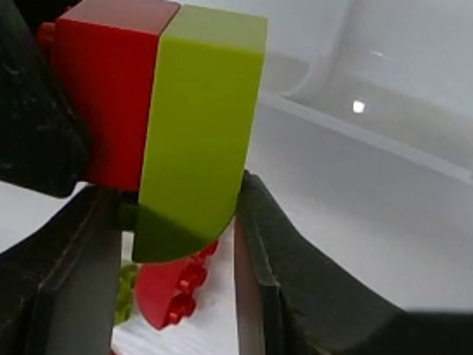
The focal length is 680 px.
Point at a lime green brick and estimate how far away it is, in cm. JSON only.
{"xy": [210, 49], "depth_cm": 12.3}
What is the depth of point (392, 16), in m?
0.309
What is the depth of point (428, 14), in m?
0.304
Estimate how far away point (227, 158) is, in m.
0.128
